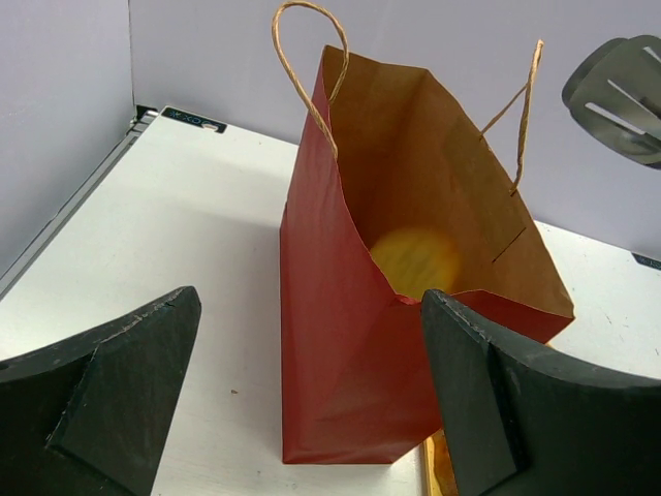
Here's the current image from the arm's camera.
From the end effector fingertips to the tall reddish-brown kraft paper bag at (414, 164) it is 33.2 cm.
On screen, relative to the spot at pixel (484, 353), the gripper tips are higher.
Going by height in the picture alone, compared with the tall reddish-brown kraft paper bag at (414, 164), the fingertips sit lower.
